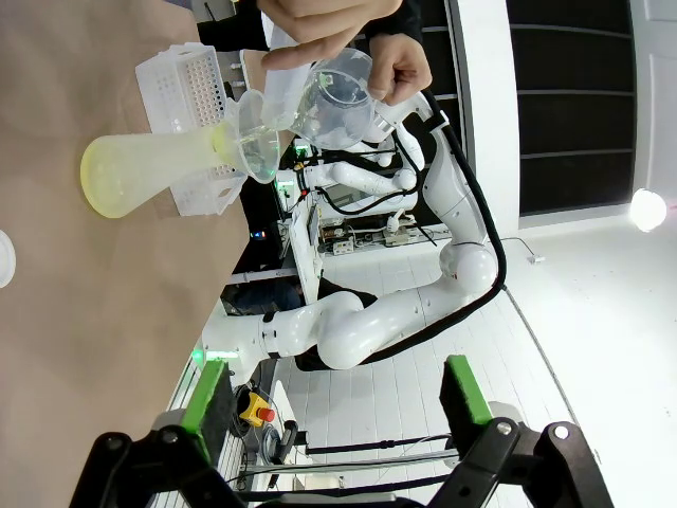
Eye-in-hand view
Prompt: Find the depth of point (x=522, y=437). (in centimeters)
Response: 9cm

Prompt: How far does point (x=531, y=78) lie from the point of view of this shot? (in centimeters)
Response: 359cm

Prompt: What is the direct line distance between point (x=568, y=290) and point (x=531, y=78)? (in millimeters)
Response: 2360mm

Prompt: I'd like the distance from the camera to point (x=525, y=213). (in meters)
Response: 4.49m

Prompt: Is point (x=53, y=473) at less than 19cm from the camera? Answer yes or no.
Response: No

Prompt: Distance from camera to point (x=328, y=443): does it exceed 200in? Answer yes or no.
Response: No

